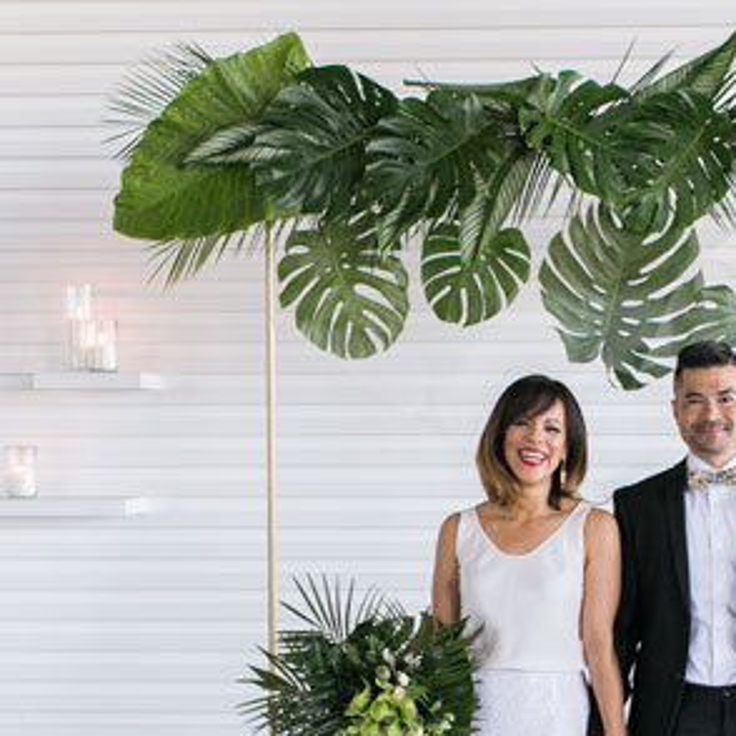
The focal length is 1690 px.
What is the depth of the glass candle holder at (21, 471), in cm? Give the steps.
Opposite edges: (20, 444), (21, 498)
Real span ≈ 16.3 cm
Span in pixels = √((21 − 20)² + (498 − 444)²) = 54 px
Distance = focal length × real span / span in pixels = 1690 × 16.3 / 54 = 510.1 cm
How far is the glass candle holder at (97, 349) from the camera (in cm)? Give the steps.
Opposite edges: (97, 319), (97, 373)
Real span ≈ 16.0 cm
Span in pixels = 373 − 319 = 54 px
Distance = focal length × real span / span in pixels = 1690 × 16.0 / 54 = 500.7 cm
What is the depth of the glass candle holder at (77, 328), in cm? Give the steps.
Opposite edges: (78, 284), (78, 371)
Real span ≈ 26.0 cm
Span in pixels = 371 − 284 = 87 px
Distance = focal length × real span / span in pixels = 1690 × 26.0 / 87 = 505.1 cm
